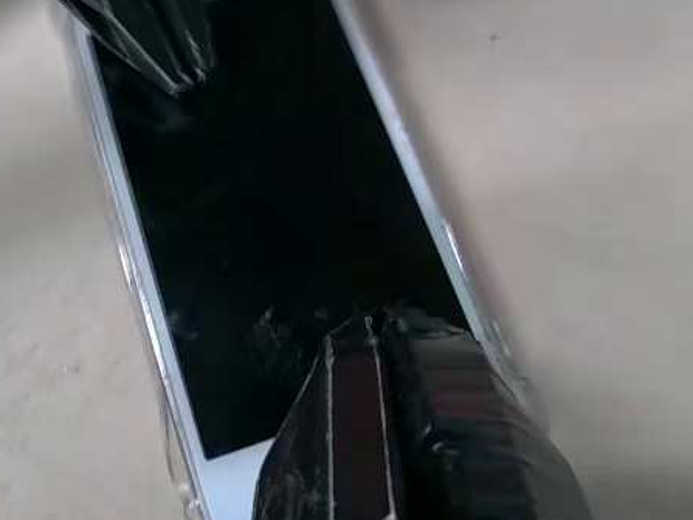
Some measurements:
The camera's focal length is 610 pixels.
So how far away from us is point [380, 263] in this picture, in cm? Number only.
10.9
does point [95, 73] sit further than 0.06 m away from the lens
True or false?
true
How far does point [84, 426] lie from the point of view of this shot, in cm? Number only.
10.8
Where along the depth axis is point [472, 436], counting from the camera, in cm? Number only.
6.1
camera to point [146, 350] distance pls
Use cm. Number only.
11.1
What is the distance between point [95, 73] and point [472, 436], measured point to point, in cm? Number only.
10.5
